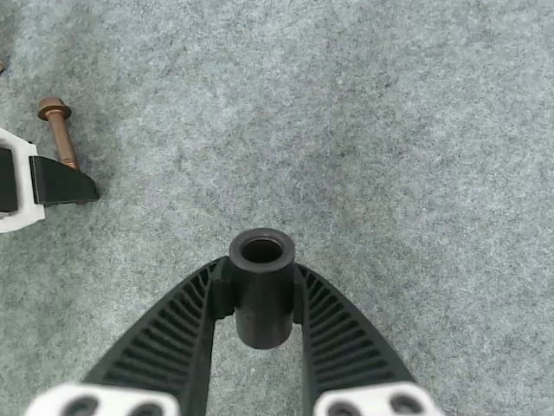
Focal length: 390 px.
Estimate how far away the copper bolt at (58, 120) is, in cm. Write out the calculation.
Actual size ≈ 4.4 cm
Edges: (47, 98), (76, 156)
Size in the image = sqrt((76 - 47)^2 + (156 - 98)^2) = 65 px
Distance from the camera = focal length * actual size / size in the image = 390 * 4.4 / 65 = 26.4 cm
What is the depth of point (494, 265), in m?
0.23
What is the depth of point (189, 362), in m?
0.09
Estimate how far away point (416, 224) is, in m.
0.24
